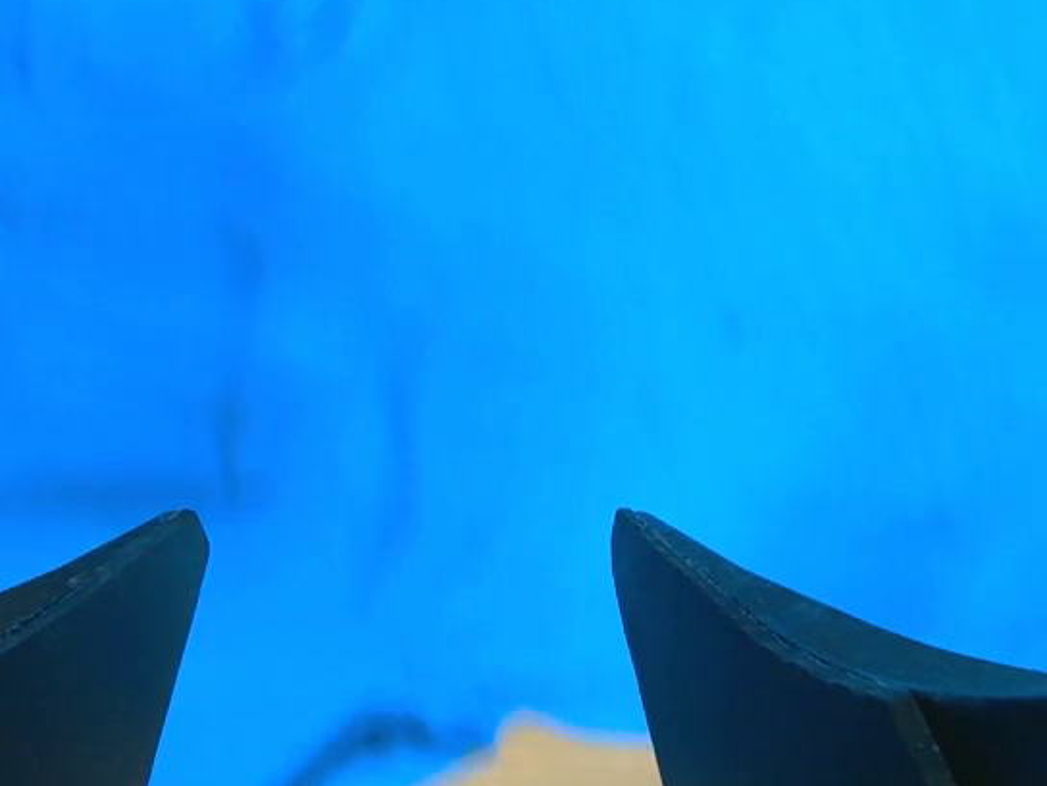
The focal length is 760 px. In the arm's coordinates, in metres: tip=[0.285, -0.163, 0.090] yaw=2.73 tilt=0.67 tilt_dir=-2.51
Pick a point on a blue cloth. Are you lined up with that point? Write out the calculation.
Blue cloth: at (403, 274)
Spot straight below the gripper: (316, 422)
Error right in the image ≈ 0.027 m
Error up in the image ≈ 0.040 m
Image right, in the arm's axes = (cos(yaw), sin(yaw)) = (cos(2.73), sin(2.73)) = (-0.916, 0.400)
Image up, in the arm's axes = (-sin(yaw), cos(yaw)) = (-0.400, -0.916)
Move = error right × image right + error up × image up = 0.027 × (-0.916, 0.400) + 0.040 × (-0.400, -0.916) = (-0.041, -0.026) m
New position = tip + move = (0.285, -0.163) + (-0.041, -0.026) = (0.244, -0.189) m
Distance to move = √((-0.041)² + (-0.026)²) = 0.049 m
Lined up (within 0.02 m)? 0.049 ≥ 0.02, so no
